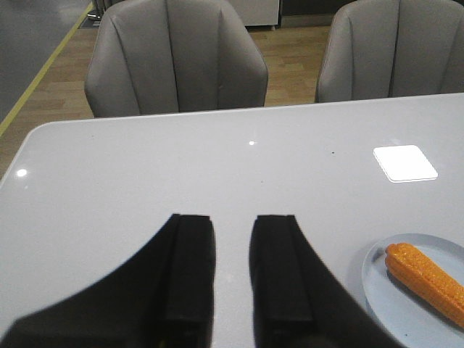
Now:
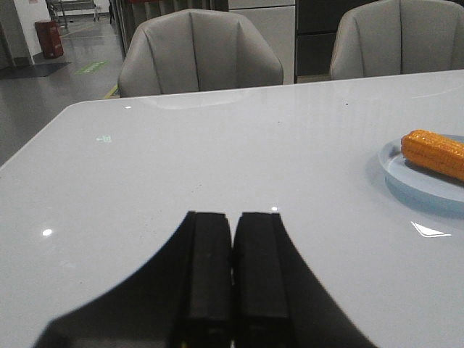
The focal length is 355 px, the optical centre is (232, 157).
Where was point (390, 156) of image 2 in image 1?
[373, 260]
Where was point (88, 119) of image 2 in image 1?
[55, 162]
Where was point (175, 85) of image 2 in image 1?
[149, 80]
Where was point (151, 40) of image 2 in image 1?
[120, 31]
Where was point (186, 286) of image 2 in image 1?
on the gripper
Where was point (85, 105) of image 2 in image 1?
[50, 130]
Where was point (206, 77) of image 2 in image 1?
[184, 71]
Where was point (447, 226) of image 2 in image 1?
out of view
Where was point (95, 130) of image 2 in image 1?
[63, 184]
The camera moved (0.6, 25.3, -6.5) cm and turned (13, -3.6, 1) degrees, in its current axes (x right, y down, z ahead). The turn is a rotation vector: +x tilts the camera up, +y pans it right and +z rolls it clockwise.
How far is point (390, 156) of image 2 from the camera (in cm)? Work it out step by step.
In image 1: (373, 260)
Lens distortion: small
Corrected for the turn = (373, 260) rotated by (-13, 3.6, -1) degrees = (418, 357)
Parallax in y = 357 - 156 = 201 px
Pixels from centre = 357 - 157 = 200 px
Depth = (focal length × move down - pixels from centre × move ahead) / parallax = (355 × 25.3 - 200 × (-6.5)) / 201 = (8981.5 - (-1300)) / 201 = 10281.5 / 201 = 51.2 cm
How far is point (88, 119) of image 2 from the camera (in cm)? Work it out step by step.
In image 1: (55, 162)
Lens distortion: small
Corrected for the turn = (55, 162) rotated by (-13, 3.6, -1) degrees = (78, 246)
Parallax in y = 246 - 119 = 127 px
Pixels from centre = 246 - 157 = 89 px
Depth = (focal length × move down - pixels from centre × move ahead) / parallax = (355 × 25.3 - 89 × (-6.5)) / 127 = (8981.5 - (-578.5)) / 127 = 9560 / 127 = 75.3 cm
